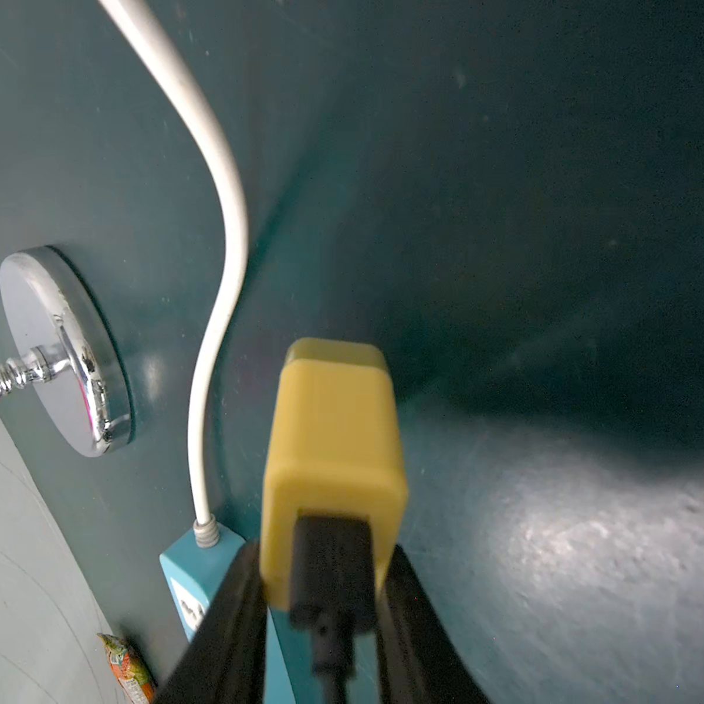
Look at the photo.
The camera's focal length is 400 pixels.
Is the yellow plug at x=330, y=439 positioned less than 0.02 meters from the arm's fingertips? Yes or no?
no
